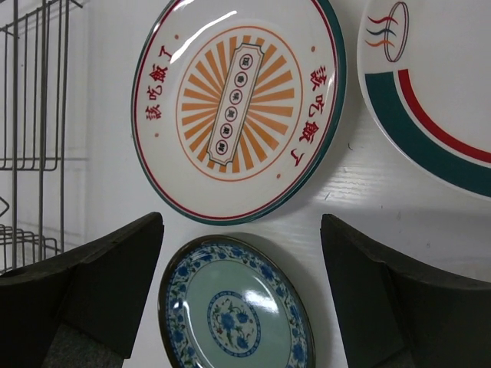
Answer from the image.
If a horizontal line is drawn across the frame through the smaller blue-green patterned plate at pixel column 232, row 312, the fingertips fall above it.
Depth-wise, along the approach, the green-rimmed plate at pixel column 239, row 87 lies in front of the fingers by 0.13 m.
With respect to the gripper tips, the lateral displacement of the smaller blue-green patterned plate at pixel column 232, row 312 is 0.01 m left.
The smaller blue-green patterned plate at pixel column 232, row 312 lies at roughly 0.25 m from the camera.
